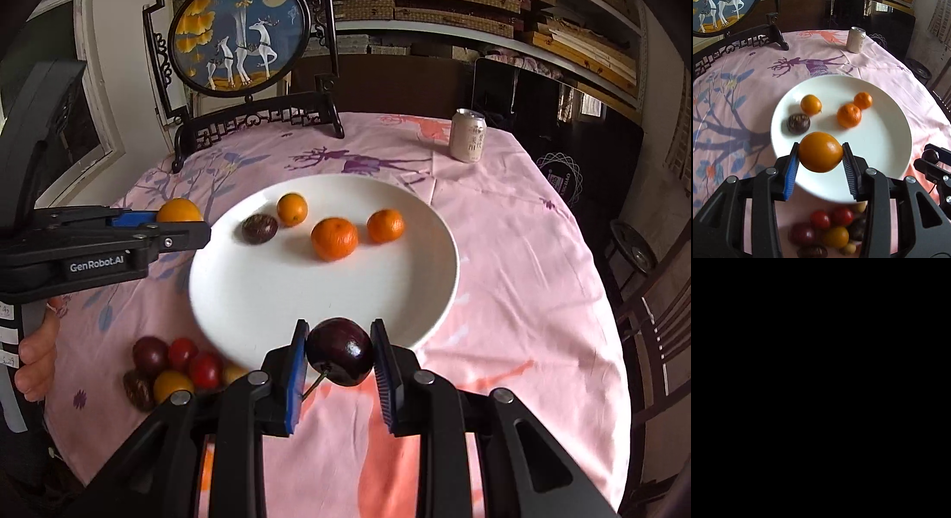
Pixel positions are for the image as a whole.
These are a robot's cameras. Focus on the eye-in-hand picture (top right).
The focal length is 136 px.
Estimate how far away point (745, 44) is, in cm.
38.7
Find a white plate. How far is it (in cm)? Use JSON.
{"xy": [882, 138], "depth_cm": 23.8}
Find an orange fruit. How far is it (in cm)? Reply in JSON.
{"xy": [819, 151], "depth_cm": 10.2}
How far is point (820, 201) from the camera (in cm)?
16.9
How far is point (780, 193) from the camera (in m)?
0.064
